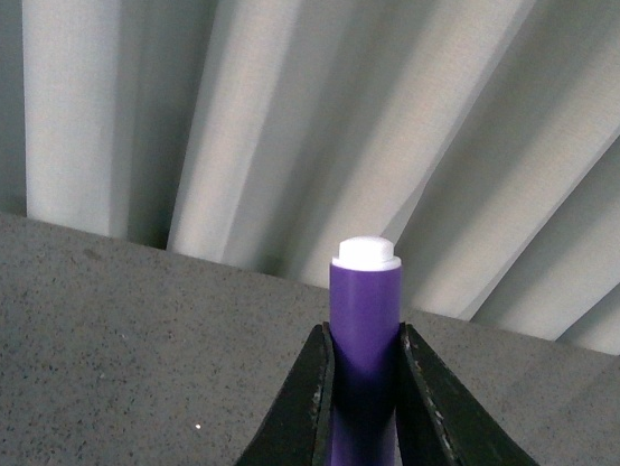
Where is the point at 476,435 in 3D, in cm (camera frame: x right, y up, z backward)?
(2.5, -3.0, -6.5)

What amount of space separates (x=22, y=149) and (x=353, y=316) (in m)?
0.38

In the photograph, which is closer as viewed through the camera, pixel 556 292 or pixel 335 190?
pixel 335 190

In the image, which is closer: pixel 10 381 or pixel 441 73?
pixel 10 381

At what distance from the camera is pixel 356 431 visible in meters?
0.09

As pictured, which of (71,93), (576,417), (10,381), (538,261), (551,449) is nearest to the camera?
(10,381)

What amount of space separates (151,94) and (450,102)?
0.22 meters

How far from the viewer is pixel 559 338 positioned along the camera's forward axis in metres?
0.52

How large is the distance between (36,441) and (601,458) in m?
0.44

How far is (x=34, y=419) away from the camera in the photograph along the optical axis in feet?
0.80

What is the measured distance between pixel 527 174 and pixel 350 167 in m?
0.15

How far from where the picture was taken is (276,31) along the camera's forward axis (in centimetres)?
29.5

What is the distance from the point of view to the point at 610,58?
0.33 m

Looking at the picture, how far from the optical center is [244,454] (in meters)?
0.06

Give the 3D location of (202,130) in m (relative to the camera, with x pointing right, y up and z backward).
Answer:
(-0.083, 0.079, -0.348)

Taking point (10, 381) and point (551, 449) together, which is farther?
point (551, 449)

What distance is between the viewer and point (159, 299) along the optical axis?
349mm

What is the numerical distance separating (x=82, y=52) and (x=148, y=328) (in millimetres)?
190

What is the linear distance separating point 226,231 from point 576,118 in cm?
29.8

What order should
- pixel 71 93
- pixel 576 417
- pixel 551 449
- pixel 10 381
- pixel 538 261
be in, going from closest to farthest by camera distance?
pixel 10 381 → pixel 71 93 → pixel 551 449 → pixel 576 417 → pixel 538 261

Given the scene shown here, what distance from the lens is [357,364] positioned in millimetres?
87

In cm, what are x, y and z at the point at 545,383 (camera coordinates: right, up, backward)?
(23.9, -15.3, -44.0)

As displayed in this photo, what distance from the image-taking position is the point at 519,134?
37.8 cm
